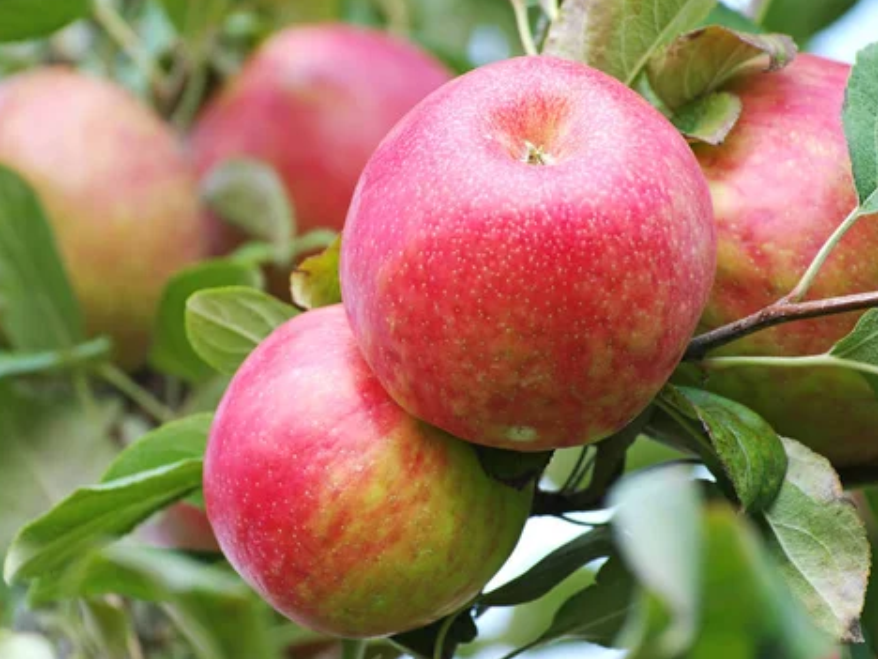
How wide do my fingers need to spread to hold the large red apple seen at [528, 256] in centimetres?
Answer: 8 cm
